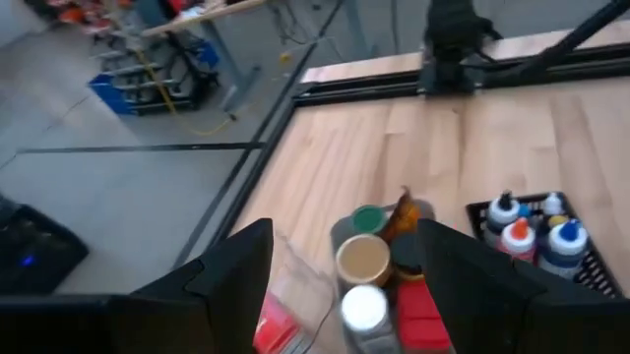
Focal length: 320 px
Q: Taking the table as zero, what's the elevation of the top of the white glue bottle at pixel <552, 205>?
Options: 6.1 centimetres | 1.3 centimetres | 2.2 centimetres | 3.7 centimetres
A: 6.1 centimetres
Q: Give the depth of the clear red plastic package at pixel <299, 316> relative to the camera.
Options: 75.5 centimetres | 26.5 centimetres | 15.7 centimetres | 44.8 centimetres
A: 44.8 centimetres
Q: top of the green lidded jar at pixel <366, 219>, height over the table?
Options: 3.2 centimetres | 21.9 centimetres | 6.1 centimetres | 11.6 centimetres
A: 11.6 centimetres
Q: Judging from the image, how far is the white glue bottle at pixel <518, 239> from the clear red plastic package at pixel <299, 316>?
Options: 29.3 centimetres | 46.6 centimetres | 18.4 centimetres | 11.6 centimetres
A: 29.3 centimetres
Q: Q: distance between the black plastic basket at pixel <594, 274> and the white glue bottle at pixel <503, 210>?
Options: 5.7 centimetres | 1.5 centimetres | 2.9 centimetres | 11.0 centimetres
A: 11.0 centimetres
